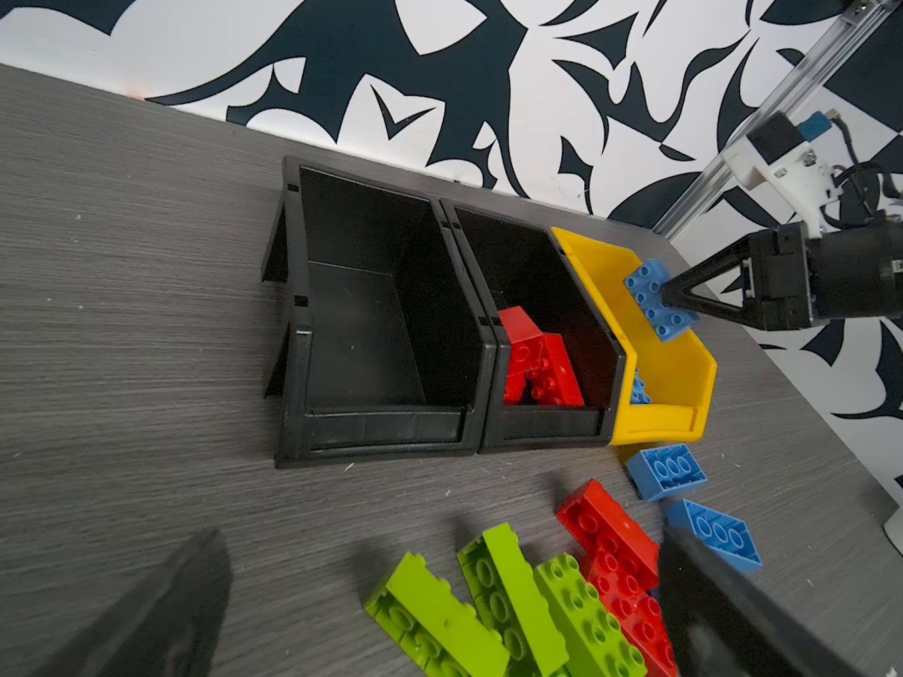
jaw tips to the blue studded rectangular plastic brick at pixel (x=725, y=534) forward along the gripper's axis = 16.1 cm
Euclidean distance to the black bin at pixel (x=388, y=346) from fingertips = 25.3 cm
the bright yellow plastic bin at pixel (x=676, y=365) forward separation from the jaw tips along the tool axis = 28.1 cm
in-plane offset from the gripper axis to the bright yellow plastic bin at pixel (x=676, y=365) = right: 22.7 cm and down: 14.4 cm
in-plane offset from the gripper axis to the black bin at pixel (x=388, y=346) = left: 3.3 cm and down: 9.3 cm
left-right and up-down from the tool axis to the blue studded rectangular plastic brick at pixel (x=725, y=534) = right: 21.8 cm and down: 20.5 cm
